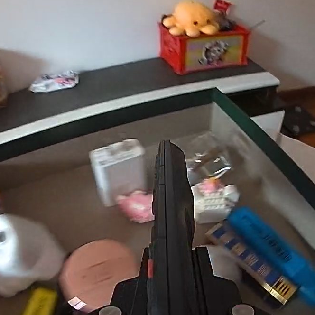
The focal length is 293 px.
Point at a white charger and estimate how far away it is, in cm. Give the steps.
Position in the image: (115, 172)
Endpoints: (113, 144), (128, 194)
Size in the image = sqrt((128 - 113)^2 + (194 - 144)^2) = 52 px
Actual size: about 4.5 cm
Depth = focal length * actual size / size in the image = 293 * 4.5 / 52 = 25.4 cm
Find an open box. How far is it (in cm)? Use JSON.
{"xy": [292, 177], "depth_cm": 22.4}
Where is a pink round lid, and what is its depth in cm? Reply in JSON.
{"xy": [98, 267], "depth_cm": 16.3}
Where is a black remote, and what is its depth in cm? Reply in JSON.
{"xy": [173, 248], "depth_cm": 9.0}
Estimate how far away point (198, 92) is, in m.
0.294
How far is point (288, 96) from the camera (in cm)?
170.7
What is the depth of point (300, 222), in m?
0.230
